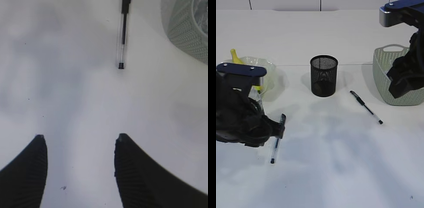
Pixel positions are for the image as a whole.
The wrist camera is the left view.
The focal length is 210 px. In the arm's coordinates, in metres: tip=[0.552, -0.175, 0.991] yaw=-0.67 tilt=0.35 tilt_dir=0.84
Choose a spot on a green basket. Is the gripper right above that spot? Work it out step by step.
Green basket: pixel (192, 32)
Where the gripper would land: (74, 102)
Gap right in the picture ~ 0.136 m
Gap up in the picture ~ 0.088 m
Picture right, in the arm's axes = (cos(yaw), sin(yaw)) = (cos(-0.67), sin(-0.67)) = (0.784, -0.621)
Picture up, in the arm's axes = (-sin(yaw), cos(yaw)) = (0.621, 0.784)
Move = gap right * picture right + gap up * picture up = 0.136 * (0.784, -0.621) + 0.088 * (0.621, 0.784) = (0.161, -0.015) m
Target = tip + move = (0.552, -0.175) + (0.161, -0.015) = (0.713, -0.190) m
Length of the move = sqrt(0.161**2 + (-0.015)**2) = 0.162 m
Lined up (within 0.02 m)? 0.162 >= 0.02, so no
